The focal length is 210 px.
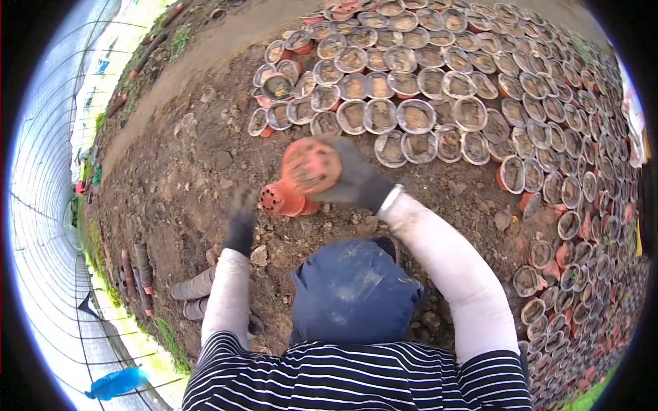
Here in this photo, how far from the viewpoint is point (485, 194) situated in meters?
0.491

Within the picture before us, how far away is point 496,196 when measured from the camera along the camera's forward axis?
1.554 feet

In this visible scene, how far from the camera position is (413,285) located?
0.234 m

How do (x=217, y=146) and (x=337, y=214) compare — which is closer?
(x=337, y=214)

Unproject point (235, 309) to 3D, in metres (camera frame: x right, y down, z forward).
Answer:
(-0.180, 0.180, 0.329)

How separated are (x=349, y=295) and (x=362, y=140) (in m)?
0.500

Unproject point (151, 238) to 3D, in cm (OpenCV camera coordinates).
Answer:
(-132.6, 19.9, 110.6)

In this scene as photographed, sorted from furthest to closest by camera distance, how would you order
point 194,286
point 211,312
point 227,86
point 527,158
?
1. point 194,286
2. point 227,86
3. point 527,158
4. point 211,312

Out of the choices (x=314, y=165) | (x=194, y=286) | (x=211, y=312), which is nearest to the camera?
(x=314, y=165)

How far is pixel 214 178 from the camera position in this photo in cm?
77.8

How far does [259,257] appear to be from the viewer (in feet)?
2.342

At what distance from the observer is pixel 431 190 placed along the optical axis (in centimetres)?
54.4

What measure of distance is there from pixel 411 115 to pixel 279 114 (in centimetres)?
41.1

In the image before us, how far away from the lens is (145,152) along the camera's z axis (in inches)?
39.84

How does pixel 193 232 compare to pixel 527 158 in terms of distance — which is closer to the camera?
pixel 527 158

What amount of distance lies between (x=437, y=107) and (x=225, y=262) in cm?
64.1

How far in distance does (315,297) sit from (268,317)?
2.429 ft

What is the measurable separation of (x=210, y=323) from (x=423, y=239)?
1.245ft

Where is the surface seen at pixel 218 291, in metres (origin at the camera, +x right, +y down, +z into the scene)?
(-0.208, 0.147, 0.326)

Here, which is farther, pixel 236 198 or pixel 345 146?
pixel 236 198

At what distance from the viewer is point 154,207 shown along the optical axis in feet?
3.117

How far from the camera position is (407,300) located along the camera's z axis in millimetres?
235

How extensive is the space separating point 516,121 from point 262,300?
110.8cm
